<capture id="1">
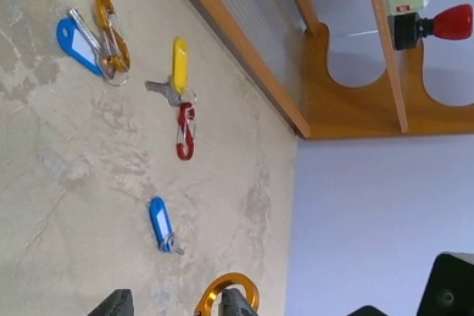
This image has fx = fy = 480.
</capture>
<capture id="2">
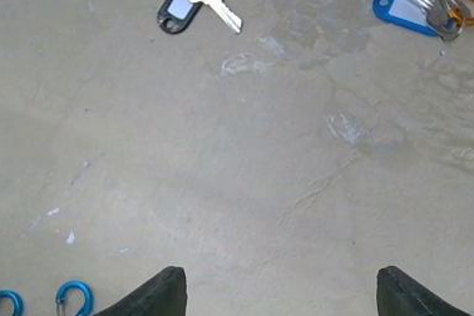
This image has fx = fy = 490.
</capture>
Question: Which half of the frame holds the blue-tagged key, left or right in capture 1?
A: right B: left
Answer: B

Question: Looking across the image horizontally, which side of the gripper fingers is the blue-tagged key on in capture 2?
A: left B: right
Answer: B

